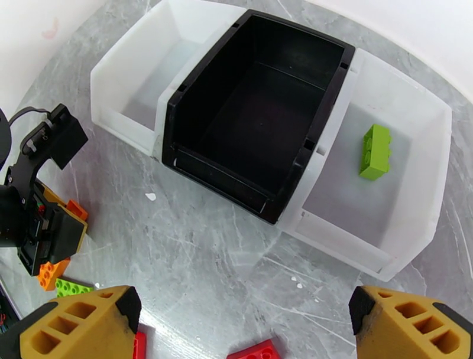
### From the wrist camera, does the lime green brick at (x=376, y=152) show up left or right of the gripper?
right

### Tell me the along-axis distance from the gripper's tips to the lime green brick at (x=376, y=152). In centimeters, please.
14.2

### gripper cam: up or down to line up with the lime green brick at (x=376, y=152)?
up

